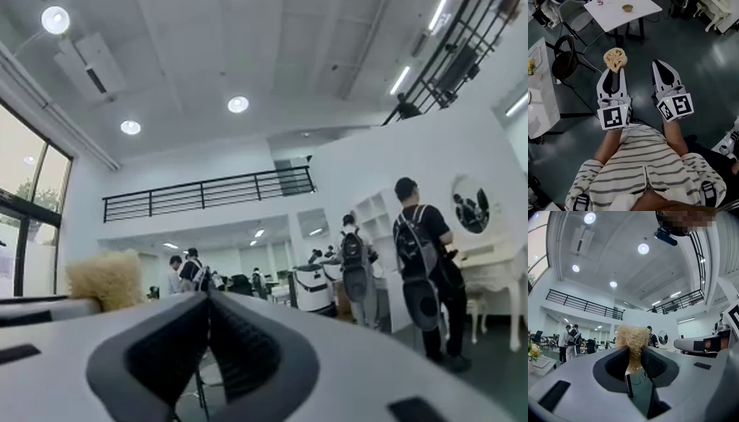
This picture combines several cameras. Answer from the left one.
Work out how far the loofah at (106,280) is from the camera's viewpoint. Reply in plain English.
From the lens, the loofah at (106,280) is about 12 cm away.

Checking: how far is the spot at (156,136) from my camera right now? Reply in plain English.
The image puts the spot at (156,136) at a depth of 502 cm.

What distance is there between the loofah at (106,280) and the spot at (156,136)? Reply in plain English.
The real-world distance between the loofah at (106,280) and the spot at (156,136) is approximately 632 cm.

How far back from the lens is the spot at (361,67)? Reply in plain English.
The spot at (361,67) lies at roughly 502 cm from the camera.

